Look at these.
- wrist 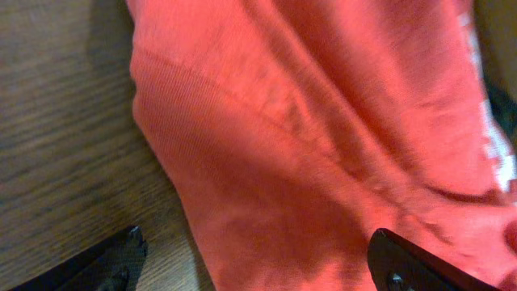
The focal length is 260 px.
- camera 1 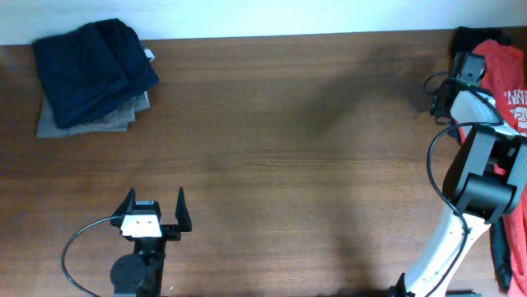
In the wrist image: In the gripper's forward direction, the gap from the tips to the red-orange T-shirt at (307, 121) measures 2.3 centimeters.
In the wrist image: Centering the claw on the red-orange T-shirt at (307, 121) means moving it 2.0 centimeters to the right and 3.7 centimeters up.
